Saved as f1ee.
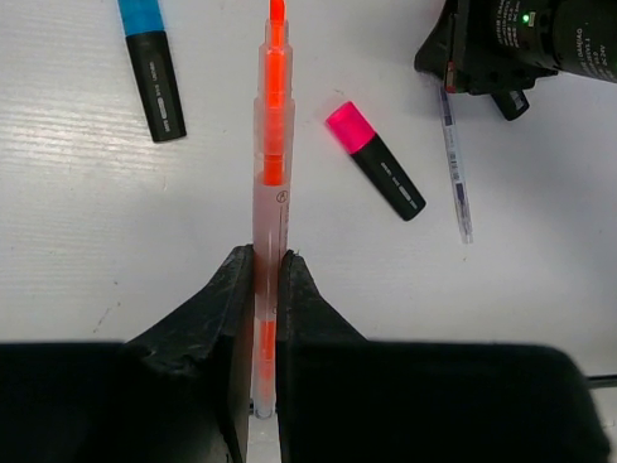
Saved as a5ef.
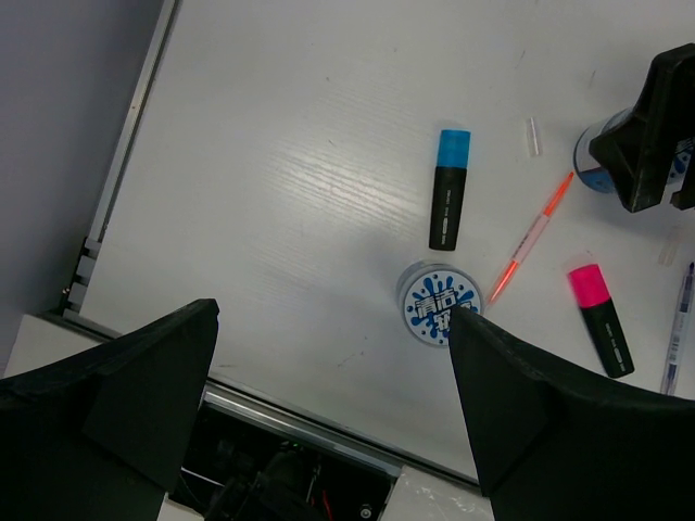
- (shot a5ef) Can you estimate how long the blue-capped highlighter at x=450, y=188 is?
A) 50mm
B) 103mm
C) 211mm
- B
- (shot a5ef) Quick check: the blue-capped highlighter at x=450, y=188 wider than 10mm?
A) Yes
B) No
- A
